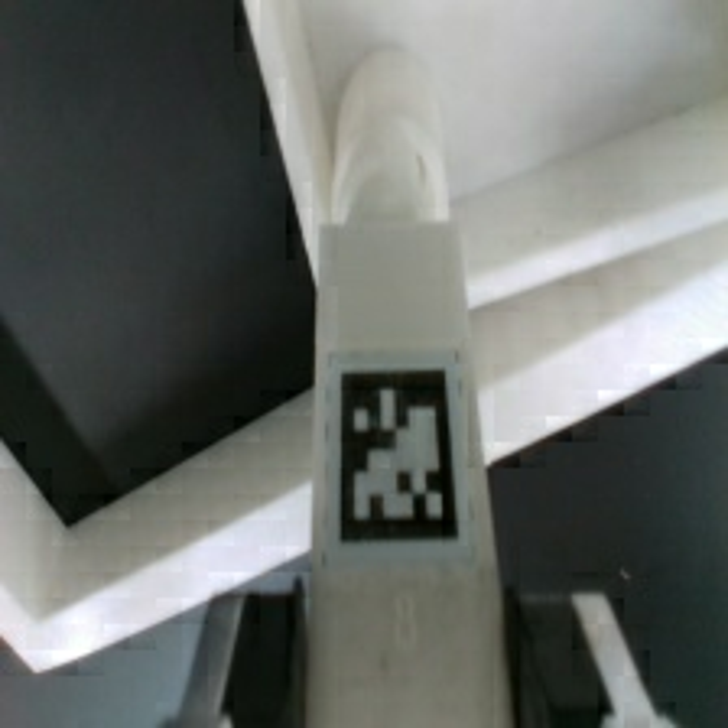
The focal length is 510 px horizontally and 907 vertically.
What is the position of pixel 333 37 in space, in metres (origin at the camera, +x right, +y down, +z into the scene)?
(-0.011, -0.054, 0.152)

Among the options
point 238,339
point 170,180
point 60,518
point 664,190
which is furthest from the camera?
point 60,518

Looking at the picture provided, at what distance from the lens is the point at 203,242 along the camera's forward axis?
0.615 ft

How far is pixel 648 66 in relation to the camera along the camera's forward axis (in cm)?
15.3

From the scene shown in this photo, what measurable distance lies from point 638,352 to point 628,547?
0.349 ft

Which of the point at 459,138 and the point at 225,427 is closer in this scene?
the point at 459,138

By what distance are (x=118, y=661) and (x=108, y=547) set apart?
0.088m

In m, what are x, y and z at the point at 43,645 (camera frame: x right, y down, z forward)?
(-0.150, 0.074, 0.237)

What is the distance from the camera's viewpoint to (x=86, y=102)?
0.550ft

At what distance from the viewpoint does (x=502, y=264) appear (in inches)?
6.01

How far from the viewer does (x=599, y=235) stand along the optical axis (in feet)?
0.485

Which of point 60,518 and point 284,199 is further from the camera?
point 60,518

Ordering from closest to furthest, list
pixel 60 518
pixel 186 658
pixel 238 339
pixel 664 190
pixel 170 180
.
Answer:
pixel 664 190 → pixel 170 180 → pixel 238 339 → pixel 60 518 → pixel 186 658

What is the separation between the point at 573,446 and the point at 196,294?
160 mm

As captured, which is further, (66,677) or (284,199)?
(66,677)

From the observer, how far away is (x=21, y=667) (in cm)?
30.4

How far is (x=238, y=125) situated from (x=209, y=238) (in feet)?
0.097

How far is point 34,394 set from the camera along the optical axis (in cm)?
21.9

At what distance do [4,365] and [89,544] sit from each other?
0.190ft

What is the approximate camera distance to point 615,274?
161 millimetres

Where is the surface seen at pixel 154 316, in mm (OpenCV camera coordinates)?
(-84, -9, 201)

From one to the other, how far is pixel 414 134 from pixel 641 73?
3.46 inches

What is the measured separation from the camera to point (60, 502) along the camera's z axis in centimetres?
24.5
